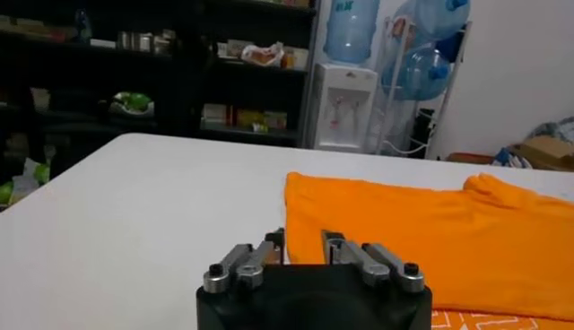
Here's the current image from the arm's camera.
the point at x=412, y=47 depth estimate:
1.601 metres
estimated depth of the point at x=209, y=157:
0.511 metres
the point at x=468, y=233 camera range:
0.376 metres
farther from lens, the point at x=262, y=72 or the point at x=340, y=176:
the point at x=262, y=72
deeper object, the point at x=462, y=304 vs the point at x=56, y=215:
the point at x=56, y=215
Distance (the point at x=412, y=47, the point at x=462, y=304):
1.632 metres
